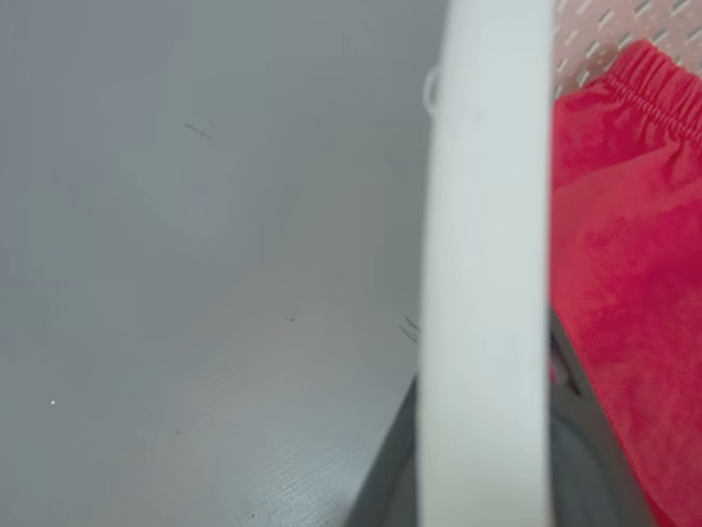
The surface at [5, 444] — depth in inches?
9.5
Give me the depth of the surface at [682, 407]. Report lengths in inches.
4.3
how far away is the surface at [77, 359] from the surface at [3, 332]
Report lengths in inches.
1.2
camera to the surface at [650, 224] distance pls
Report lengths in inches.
4.8
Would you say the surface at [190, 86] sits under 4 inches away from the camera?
No
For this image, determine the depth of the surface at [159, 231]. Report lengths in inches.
9.2
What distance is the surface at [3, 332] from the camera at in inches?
9.5
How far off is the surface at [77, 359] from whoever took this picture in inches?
9.4
